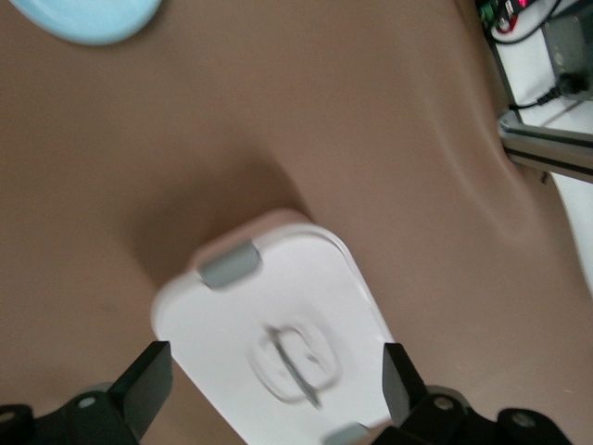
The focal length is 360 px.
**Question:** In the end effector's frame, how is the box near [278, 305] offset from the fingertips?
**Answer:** 0.6 inches to the left; 2.0 inches down; 9.6 inches forward

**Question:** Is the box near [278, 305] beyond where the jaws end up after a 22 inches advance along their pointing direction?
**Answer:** no

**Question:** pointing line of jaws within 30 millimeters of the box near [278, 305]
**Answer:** no

